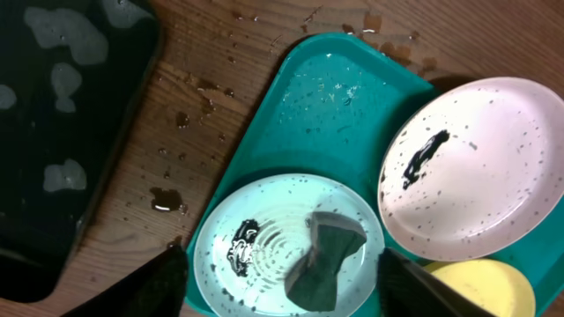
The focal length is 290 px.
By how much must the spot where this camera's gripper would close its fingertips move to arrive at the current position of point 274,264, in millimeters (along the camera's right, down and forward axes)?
(-7, 76, 202)

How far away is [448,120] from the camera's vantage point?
0.26 metres

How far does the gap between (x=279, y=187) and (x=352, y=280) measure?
138 millimetres

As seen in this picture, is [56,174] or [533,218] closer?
[56,174]

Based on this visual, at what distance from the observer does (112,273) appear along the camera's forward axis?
11.28 inches

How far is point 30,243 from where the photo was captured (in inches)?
10.36

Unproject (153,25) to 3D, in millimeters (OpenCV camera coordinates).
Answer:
(-102, -106, 225)

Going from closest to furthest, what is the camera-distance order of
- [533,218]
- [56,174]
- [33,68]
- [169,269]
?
[169,269], [33,68], [56,174], [533,218]

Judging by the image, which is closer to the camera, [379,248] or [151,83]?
[151,83]

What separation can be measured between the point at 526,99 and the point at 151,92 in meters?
0.33

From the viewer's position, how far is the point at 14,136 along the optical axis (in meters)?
0.24

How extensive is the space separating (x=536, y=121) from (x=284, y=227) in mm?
257

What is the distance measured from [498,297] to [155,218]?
1.332 feet

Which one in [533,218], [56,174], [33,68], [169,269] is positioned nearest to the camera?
[169,269]

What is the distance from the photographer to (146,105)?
0.25m

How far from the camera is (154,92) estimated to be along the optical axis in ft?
0.80

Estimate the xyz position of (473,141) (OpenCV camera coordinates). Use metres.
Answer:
(0.181, -0.017, 0.269)

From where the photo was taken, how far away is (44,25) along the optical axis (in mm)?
219

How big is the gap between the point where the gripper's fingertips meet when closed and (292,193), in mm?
183

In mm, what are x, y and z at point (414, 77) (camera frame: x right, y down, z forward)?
(115, -71, 247)

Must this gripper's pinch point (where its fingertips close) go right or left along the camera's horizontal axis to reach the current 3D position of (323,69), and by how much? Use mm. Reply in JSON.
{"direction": "right", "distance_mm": 37}

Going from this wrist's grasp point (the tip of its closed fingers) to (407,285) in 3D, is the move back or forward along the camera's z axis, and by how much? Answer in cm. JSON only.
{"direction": "back", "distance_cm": 2.2}

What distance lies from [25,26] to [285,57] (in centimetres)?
20.1

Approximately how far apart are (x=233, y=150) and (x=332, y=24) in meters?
0.14

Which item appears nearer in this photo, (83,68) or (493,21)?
(83,68)

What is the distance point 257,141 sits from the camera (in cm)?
26.1

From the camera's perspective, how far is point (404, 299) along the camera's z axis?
0.250ft
